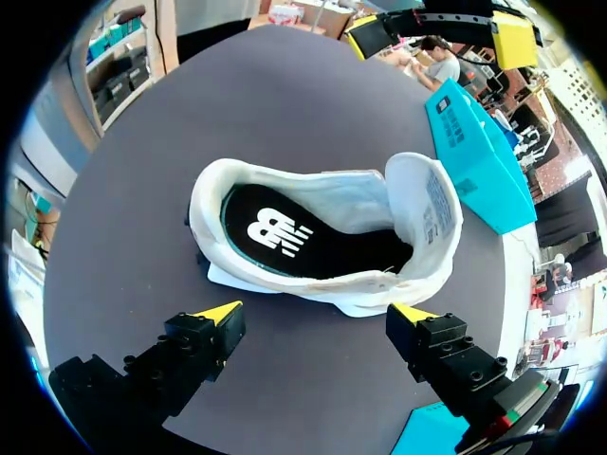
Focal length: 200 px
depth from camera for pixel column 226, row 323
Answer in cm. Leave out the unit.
8.0

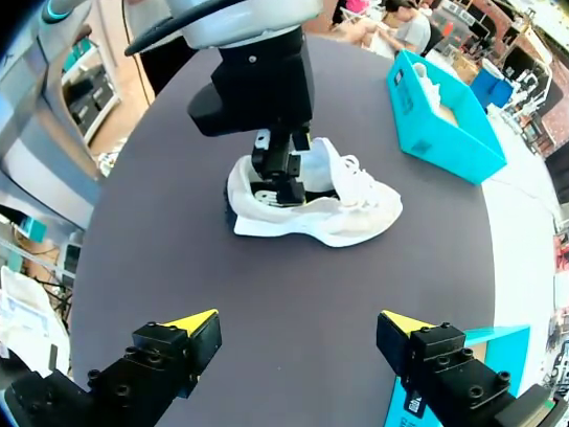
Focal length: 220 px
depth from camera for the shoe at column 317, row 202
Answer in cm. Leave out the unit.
27.4

